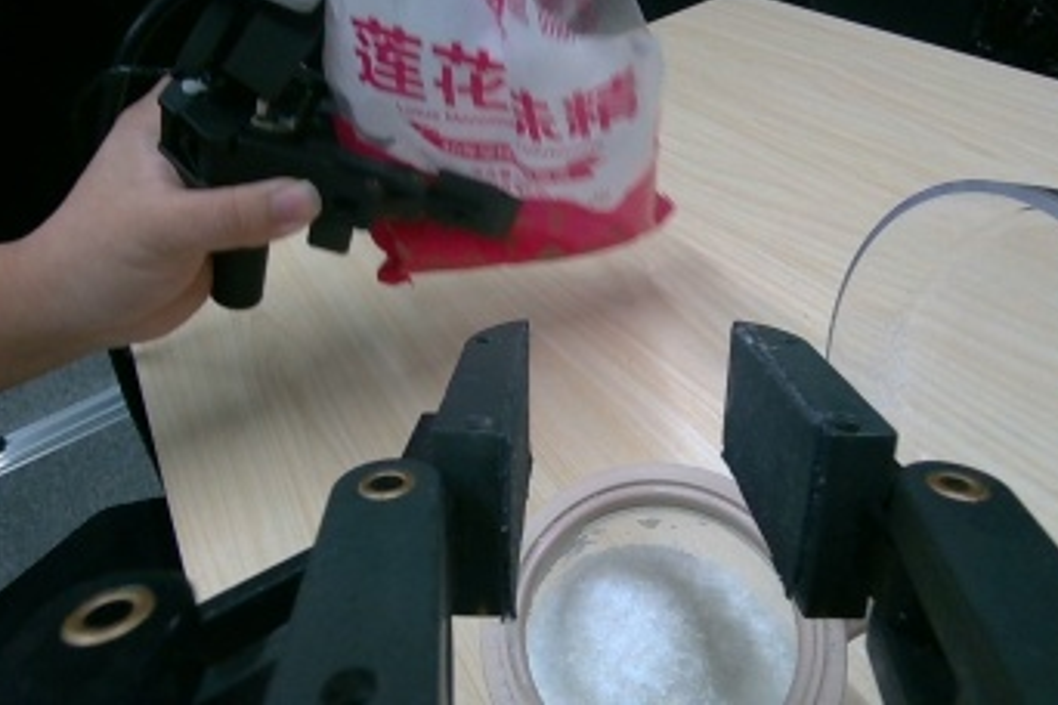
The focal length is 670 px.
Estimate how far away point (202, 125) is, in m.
0.234
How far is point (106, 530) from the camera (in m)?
0.427
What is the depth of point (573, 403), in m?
0.314
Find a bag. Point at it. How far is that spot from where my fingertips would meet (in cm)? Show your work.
Where the fingertips would meet: pixel (624, 372), depth ≈ 11.2 cm
Bag: pixel (493, 60), depth ≈ 23.4 cm
Ahead = object depth − fingertip depth = 23.4 − 11.2 = 12.2 cm
Right of the fingertips ≈ -3.6 cm
Down from the fingertips ≈ -10.2 cm
Distance = √(ahead² + right² + down²) = √(12.2² + (-3.6)² + (-10.2)²) = 16.3 cm
